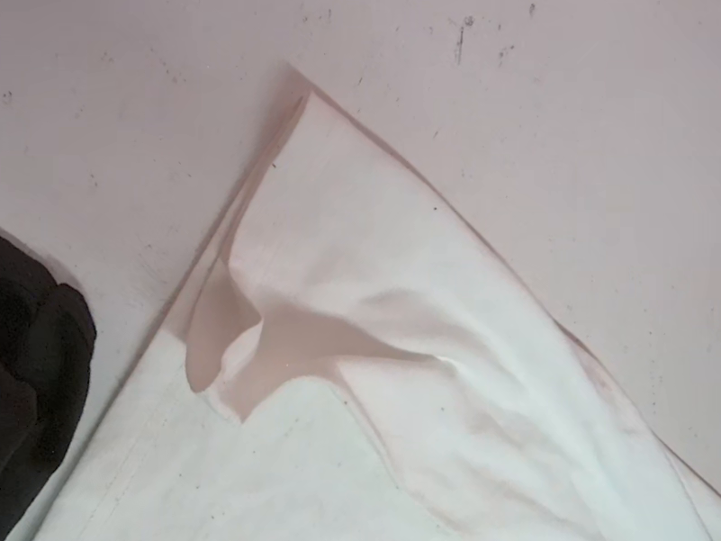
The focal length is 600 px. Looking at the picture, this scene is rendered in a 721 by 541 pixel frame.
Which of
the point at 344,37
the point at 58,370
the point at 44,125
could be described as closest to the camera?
the point at 58,370

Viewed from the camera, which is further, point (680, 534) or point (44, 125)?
point (680, 534)

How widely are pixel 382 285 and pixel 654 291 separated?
181 mm

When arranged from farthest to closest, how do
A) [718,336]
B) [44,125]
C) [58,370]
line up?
1. [718,336]
2. [44,125]
3. [58,370]

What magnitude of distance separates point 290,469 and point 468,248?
13.1cm

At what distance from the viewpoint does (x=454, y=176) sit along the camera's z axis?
0.304m

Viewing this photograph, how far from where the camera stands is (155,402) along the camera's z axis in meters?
0.216

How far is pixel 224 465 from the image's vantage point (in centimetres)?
22.8

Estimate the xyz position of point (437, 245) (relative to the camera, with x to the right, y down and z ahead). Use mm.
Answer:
(33, -10, 294)

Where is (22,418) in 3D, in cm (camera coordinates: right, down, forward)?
(-8.9, 3.6, 14.3)

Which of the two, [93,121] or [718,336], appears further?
[718,336]

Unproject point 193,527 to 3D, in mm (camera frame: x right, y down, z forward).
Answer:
(-65, 93, 218)

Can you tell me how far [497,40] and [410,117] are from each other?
0.068 meters

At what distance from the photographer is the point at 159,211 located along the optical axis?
0.226 meters

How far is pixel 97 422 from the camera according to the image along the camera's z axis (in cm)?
20.4

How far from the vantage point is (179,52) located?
9.36 inches

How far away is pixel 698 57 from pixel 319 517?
0.343 meters

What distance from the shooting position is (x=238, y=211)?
0.797ft

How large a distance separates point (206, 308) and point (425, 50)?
15.7 centimetres

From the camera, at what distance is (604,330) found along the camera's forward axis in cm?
34.7

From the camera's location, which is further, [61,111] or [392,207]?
[392,207]

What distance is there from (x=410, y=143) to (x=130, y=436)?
174 mm

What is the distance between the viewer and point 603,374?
0.343m
